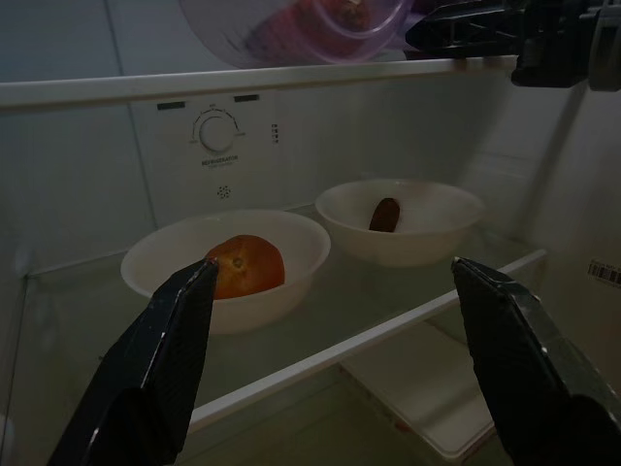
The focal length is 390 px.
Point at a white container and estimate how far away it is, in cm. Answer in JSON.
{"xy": [439, 213], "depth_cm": 41.5}
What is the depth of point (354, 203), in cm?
44.5
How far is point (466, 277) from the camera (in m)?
0.10
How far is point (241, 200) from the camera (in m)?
0.50
